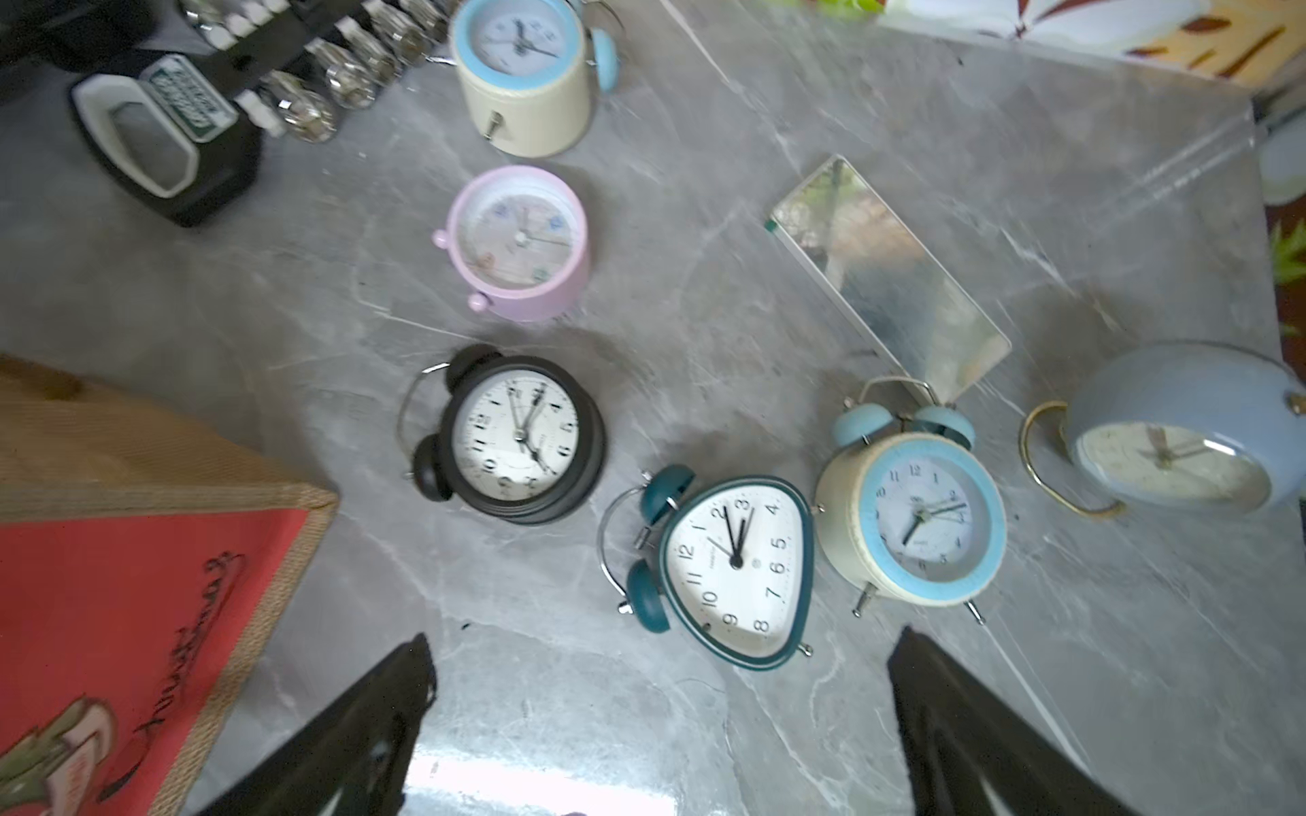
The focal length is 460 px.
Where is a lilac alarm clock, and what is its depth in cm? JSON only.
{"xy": [514, 236], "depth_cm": 28.8}
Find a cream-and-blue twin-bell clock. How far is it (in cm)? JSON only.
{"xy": [909, 502], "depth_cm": 24.3}
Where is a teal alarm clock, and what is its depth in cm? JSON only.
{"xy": [732, 579], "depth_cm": 23.5}
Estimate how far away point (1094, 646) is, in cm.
27.7
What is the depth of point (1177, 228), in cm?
33.9
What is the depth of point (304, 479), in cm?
27.3
